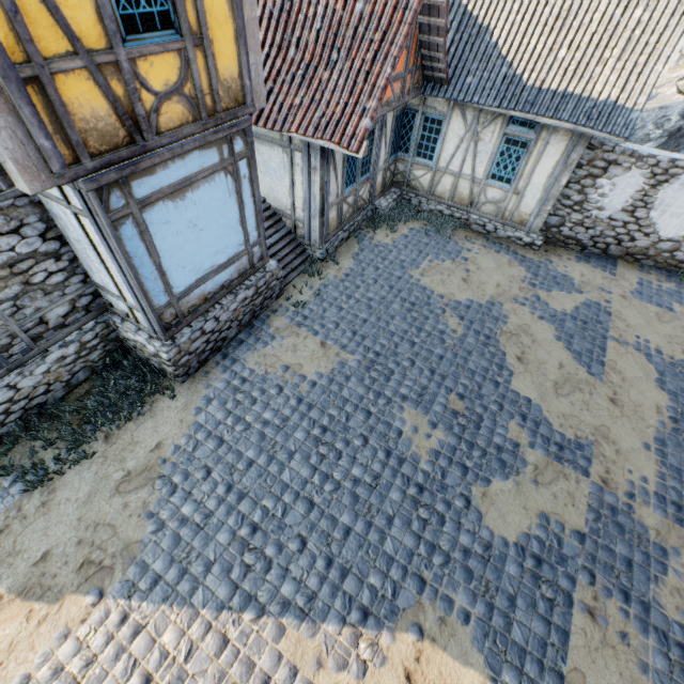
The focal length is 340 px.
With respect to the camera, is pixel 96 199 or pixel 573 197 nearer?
pixel 96 199

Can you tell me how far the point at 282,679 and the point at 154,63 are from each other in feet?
26.1

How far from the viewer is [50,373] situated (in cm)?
619

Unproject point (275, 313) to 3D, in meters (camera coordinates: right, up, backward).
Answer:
(-1.64, 0.70, -8.40)

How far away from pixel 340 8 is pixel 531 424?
8.99 meters

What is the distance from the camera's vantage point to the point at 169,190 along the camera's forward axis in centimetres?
511

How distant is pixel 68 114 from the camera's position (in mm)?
3762

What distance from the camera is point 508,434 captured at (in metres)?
6.70

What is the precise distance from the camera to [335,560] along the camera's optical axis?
17.0ft

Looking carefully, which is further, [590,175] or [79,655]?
[590,175]

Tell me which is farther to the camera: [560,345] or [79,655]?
[560,345]

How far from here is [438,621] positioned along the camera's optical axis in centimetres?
480

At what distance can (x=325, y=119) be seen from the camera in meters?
6.93

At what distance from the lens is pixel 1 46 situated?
313cm

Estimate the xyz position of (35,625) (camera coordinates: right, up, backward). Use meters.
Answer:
(-4.04, -3.75, -4.52)

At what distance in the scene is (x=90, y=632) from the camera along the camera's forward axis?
4.51 metres

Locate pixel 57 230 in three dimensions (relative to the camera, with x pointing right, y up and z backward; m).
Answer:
(-4.56, 1.79, -5.48)

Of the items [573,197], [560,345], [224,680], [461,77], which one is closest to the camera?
[224,680]

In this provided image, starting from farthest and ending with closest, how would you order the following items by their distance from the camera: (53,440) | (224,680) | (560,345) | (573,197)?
(573,197) → (560,345) → (53,440) → (224,680)

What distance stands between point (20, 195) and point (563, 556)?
9781mm

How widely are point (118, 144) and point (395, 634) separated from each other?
744 centimetres

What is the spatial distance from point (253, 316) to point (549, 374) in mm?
6919

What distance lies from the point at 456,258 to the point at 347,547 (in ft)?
27.3
